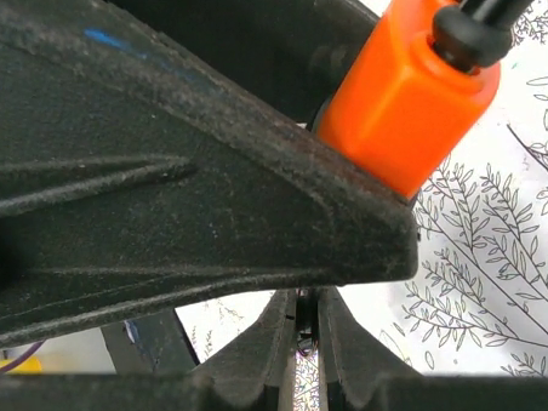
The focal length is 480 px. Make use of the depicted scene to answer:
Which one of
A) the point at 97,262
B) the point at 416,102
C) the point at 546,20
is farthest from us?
the point at 546,20

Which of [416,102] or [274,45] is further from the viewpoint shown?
[274,45]

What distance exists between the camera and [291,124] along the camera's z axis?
64mm

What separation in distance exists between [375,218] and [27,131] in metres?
0.049

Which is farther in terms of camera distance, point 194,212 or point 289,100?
point 289,100

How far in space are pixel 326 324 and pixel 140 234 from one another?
0.155ft

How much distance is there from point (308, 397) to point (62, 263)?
0.640 feet

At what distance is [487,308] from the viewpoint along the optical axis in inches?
6.83

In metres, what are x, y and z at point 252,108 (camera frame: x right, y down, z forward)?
(-0.003, -0.012, 0.061)

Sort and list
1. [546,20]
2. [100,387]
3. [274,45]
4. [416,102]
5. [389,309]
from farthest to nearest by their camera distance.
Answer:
[389,309], [546,20], [274,45], [416,102], [100,387]

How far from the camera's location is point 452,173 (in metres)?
0.186

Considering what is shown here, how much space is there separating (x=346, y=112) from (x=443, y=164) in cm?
13.3

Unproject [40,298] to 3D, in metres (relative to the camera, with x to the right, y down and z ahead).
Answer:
(-0.039, 0.016, 0.083)

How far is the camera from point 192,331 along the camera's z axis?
1.116ft

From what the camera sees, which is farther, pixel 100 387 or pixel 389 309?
pixel 389 309

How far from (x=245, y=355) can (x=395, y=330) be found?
13.7 cm

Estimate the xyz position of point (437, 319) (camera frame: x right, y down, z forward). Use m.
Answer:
(0.068, 0.047, 0.190)

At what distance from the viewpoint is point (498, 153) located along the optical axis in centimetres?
17.2

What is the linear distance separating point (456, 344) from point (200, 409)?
174 mm

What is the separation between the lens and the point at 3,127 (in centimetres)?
6.8

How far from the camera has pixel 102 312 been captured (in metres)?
0.079

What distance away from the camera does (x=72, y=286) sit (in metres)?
0.083

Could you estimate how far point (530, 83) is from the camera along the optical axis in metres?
0.163
